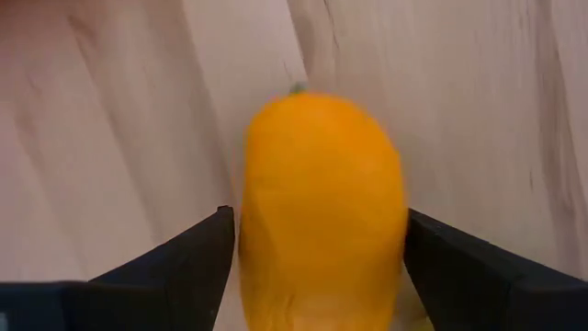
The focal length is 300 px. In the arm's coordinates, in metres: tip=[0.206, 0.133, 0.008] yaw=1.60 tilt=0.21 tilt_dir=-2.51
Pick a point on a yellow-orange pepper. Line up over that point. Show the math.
Yellow-orange pepper: at (322, 211)
Where the gripper would land: (320, 217)
Offset right in the image ≈ 0.001 m
Offset up in the image ≈ 0.009 m
Image right, in the arm's axes = (cos(yaw), sin(yaw)) = (cos(1.60), sin(1.60)) = (-0.029, 1.000)
Image up, in the arm's axes = (-sin(yaw), cos(yaw)) = (-1.000, -0.029)
Move = offset right * image right + offset up * image up = 0.001 * (-0.029, 1.000) + 0.009 * (-1.000, -0.029) = (-0.009, 0.001) m
New position = tip + move = (0.206, 0.133) + (-0.009, 0.001) = (0.197, 0.134) m
Distance to move = sqrt((-0.009)^2 + 0.001^2) = 0.009 m
Lined up before moving (within 0.02 m)? 0.009 < 0.02, so yes
